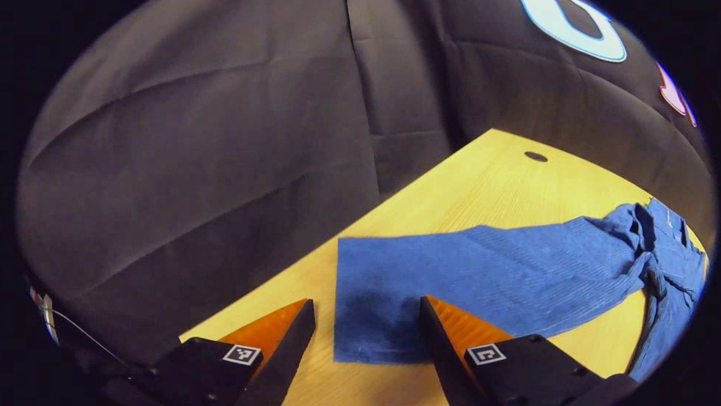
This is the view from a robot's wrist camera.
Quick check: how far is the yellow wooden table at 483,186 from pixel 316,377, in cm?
around 31.1 centimetres
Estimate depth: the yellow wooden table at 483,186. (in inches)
around 11.5 inches
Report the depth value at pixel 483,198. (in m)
around 0.266 metres
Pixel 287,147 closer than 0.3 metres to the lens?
no
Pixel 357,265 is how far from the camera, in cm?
around 17.8 centimetres
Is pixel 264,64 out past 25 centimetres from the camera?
yes
